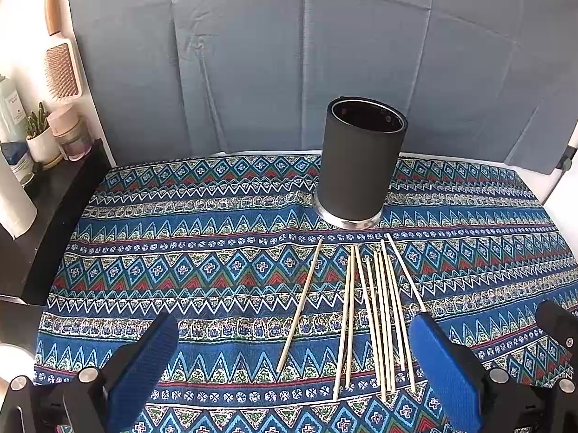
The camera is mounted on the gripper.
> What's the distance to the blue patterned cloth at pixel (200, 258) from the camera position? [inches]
15.1in
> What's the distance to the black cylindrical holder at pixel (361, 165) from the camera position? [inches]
13.7in
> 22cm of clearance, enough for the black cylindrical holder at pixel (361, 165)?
yes
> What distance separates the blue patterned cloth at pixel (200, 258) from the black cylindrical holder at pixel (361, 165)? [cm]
24.7cm
